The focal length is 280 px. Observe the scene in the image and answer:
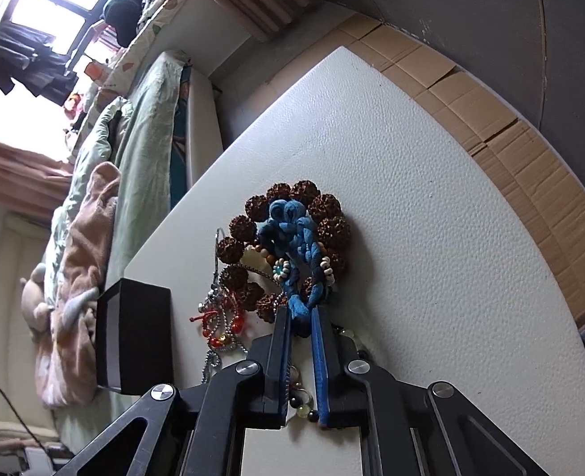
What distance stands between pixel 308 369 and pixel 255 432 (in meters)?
0.069

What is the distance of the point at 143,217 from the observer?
499 millimetres

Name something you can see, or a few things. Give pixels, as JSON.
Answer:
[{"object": "thick blue braided cord bracelet", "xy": [299, 250]}]

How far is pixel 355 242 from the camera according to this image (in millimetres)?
154

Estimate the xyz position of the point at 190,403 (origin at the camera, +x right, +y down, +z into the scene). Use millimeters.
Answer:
(-30, 48, 65)

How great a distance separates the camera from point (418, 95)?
0.641 metres

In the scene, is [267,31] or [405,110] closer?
[405,110]

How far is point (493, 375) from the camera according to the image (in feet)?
0.279

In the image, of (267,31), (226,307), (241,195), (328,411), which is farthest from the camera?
(267,31)

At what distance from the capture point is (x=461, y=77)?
56.1 cm

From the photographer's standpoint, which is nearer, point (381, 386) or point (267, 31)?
point (381, 386)

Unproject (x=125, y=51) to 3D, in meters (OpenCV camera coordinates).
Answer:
(-1.004, -1.125, 1.136)

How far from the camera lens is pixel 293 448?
137mm

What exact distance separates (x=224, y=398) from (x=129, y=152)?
0.749 meters

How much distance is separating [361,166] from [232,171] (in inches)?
5.44

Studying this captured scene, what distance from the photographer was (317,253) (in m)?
0.141

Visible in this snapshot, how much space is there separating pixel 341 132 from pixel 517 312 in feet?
0.513

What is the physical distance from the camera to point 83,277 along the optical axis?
45.9cm
